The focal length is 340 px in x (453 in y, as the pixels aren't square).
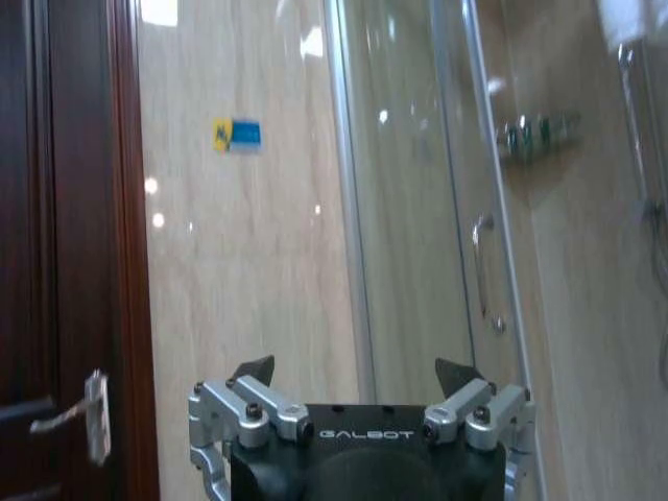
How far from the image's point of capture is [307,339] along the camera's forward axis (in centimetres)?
88.7

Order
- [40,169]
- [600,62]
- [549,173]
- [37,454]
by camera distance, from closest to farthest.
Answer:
1. [37,454]
2. [40,169]
3. [600,62]
4. [549,173]

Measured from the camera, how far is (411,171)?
78.9cm

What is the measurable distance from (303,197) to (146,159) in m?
0.38

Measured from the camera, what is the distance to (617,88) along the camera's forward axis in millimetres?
1105

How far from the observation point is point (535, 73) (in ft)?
4.43

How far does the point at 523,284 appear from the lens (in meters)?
1.28

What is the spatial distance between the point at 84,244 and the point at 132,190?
162 millimetres

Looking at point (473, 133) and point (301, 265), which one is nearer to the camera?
point (473, 133)

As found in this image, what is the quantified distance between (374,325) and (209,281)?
1.388 ft

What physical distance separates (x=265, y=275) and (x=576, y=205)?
113.7cm

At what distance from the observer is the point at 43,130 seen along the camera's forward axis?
0.78 m

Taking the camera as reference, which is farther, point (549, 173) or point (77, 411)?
point (549, 173)

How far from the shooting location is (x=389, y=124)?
88.0 cm

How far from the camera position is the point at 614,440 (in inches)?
42.89

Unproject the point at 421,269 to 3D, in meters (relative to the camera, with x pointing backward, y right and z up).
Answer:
(-0.759, 0.187, -0.023)

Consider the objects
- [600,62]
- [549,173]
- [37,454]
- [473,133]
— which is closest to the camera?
[473,133]

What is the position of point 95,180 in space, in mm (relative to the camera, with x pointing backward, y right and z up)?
(-806, -576, 136)

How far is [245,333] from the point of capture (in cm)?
82.5

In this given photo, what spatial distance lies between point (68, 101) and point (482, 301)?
0.98m

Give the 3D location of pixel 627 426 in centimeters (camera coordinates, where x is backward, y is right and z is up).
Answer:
(-106.3, 91.4, -40.2)

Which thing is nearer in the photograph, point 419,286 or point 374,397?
point 419,286

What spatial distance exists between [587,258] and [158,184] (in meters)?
1.38
